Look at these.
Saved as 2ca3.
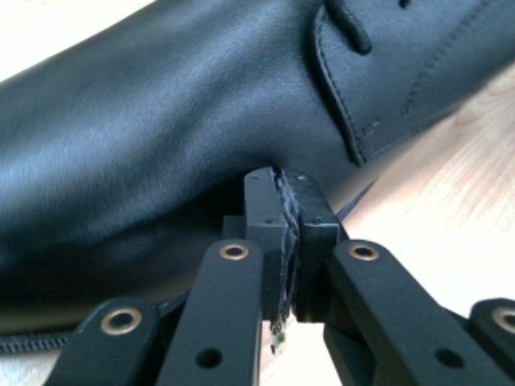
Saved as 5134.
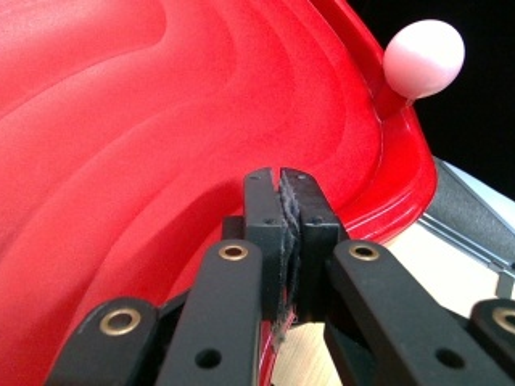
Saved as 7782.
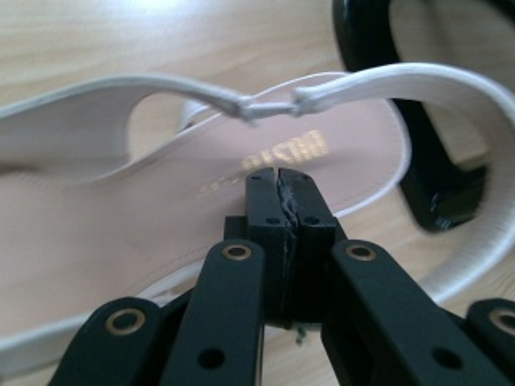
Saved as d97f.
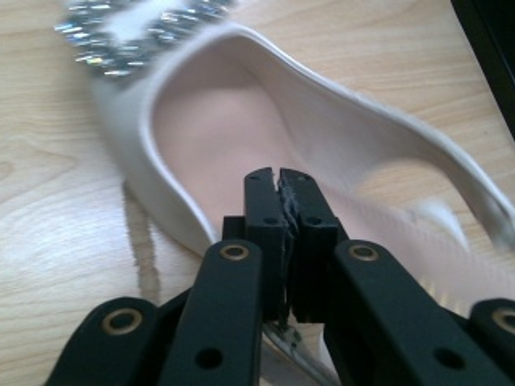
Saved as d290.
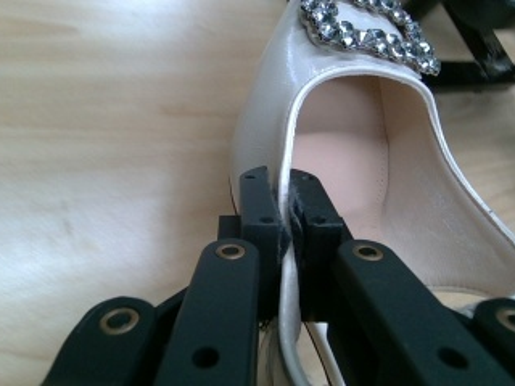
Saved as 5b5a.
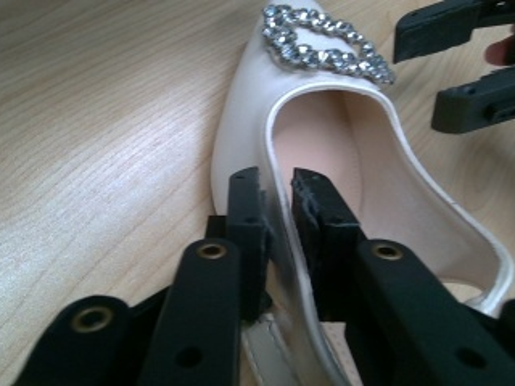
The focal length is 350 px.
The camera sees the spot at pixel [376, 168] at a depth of 14.3 cm.
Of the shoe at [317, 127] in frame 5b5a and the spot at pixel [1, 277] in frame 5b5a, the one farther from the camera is the shoe at [317, 127] in frame 5b5a.
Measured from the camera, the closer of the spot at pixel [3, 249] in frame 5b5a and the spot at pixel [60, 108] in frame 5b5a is the spot at pixel [3, 249] in frame 5b5a.
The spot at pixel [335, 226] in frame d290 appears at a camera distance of 8.1 cm.
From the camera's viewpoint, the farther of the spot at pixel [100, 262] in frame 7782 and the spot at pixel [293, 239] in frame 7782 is the spot at pixel [100, 262] in frame 7782.
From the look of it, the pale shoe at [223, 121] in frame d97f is 16.5 cm from the camera.
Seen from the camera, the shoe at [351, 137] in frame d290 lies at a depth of 18.0 cm.
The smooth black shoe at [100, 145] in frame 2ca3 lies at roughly 8.5 cm from the camera.
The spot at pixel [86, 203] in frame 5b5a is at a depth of 12.2 cm.
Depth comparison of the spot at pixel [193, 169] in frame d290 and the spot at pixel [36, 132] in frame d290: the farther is the spot at pixel [193, 169] in frame d290.
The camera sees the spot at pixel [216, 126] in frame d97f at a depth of 16.4 cm.
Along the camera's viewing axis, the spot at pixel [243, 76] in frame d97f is 16.7 cm out.
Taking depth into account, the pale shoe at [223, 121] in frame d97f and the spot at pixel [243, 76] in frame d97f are 2.4 cm apart.
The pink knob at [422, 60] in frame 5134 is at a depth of 15.8 cm.
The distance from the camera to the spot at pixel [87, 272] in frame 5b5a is 11.5 cm.
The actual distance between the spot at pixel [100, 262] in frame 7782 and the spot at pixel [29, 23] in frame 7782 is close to 12.7 cm.
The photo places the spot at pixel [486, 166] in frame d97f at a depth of 19.9 cm.
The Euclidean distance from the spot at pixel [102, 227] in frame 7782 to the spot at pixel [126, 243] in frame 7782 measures 1.3 cm.
